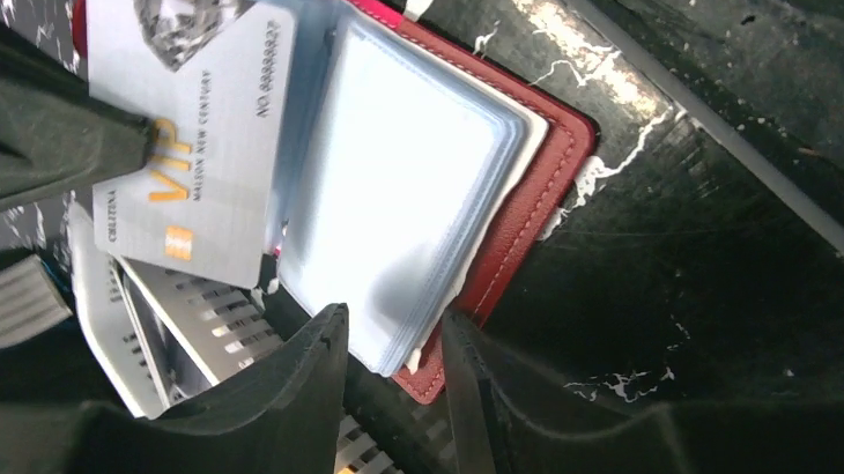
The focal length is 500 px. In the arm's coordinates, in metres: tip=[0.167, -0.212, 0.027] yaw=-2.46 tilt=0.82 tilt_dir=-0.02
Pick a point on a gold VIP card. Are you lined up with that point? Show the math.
Gold VIP card: pixel (187, 42)
Spot straight below the gripper: (400, 312)
Error right in the picture ≈ -0.046 m
Error up in the picture ≈ 0.076 m
Picture right, in the arm's axes = (cos(yaw), sin(yaw)) = (cos(-2.46), sin(-2.46)) = (-0.777, -0.630)
Picture up, in the arm's axes = (-sin(yaw), cos(yaw)) = (0.630, -0.777)
Move = error right × picture right + error up × picture up = -0.046 × (-0.777, -0.630) + 0.076 × (0.630, -0.777) = (0.084, -0.030) m
Target = tip + move = (0.167, -0.212) + (0.084, -0.030) = (0.251, -0.242) m
Distance to move = √(0.084² + (-0.030)²) = 0.089 m
Lined up (within 0.02 m)? 0.089 ≥ 0.02, so no
